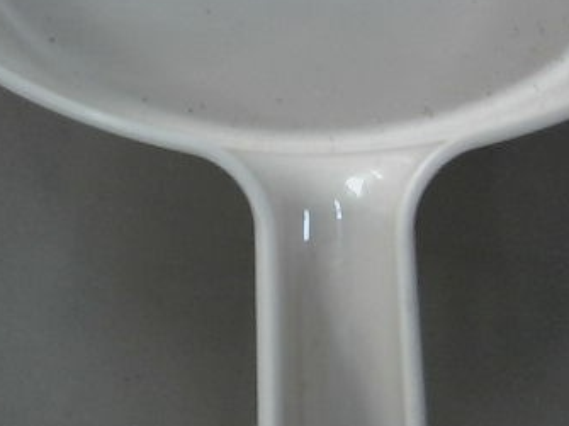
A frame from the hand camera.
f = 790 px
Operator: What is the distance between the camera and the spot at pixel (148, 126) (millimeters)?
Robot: That's 188 millimeters.
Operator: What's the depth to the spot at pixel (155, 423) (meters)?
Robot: I'd say 0.233 meters.
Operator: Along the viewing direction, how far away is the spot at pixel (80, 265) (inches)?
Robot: 9.1 inches from the camera.
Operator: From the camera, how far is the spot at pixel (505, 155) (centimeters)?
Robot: Depth: 23.5 centimeters.
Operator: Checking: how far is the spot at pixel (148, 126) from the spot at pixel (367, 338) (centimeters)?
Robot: Approximately 7.6 centimeters.
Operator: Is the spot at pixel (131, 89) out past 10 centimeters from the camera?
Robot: yes
